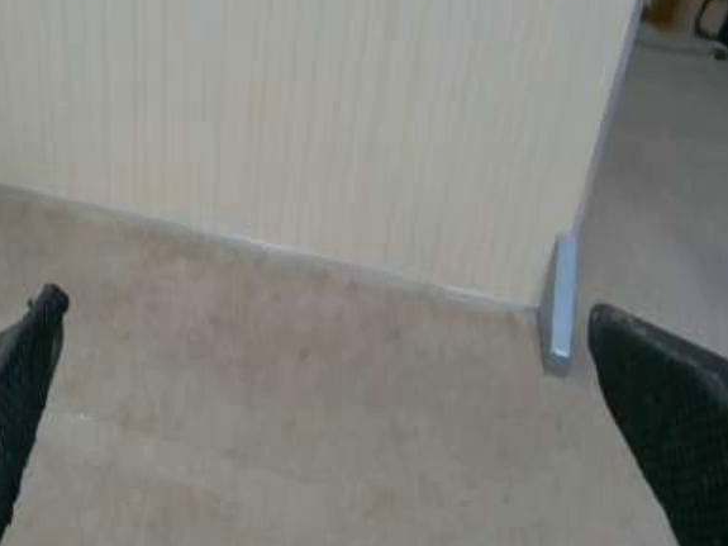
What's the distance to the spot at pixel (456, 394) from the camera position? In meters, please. 0.853
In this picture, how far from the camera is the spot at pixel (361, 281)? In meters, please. 1.025
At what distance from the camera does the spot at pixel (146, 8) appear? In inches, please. 36.4
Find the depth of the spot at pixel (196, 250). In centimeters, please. 99.9
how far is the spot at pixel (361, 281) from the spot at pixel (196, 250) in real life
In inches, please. 10.7
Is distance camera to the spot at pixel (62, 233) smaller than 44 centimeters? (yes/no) no
